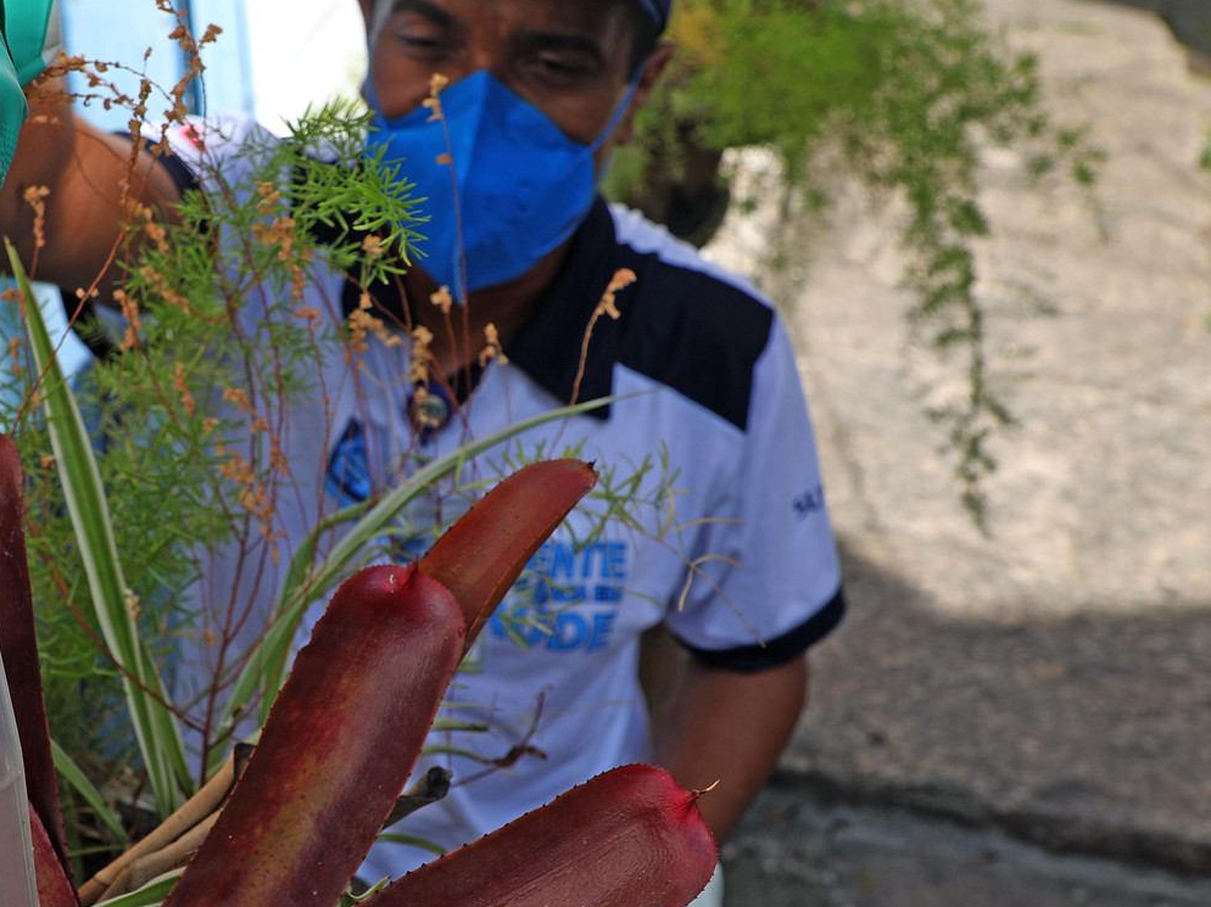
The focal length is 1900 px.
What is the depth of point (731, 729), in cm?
122.9
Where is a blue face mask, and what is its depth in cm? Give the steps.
Pixel: (490, 182)
Endpoints: (369, 154), (600, 182)
Size in the image = √((600 - 369)² + (182 - 154)²) = 233 px
Physical size ≈ 12.8 cm
Distance = focal length · physical size / size in the image = 1900 · 12.8 / 233 = 104.4 cm
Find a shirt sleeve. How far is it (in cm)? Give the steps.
Pixel: (764, 538)
Endpoints: (743, 670), (781, 324)
Size in the image = √((781 - 743)² + (670 - 324)²) = 348 px
Physical size ≈ 22.2 cm
Distance = focal length · physical size / size in the image = 1900 · 22.2 / 348 = 121.2 cm
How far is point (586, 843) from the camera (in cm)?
58.8
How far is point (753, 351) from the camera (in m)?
1.176
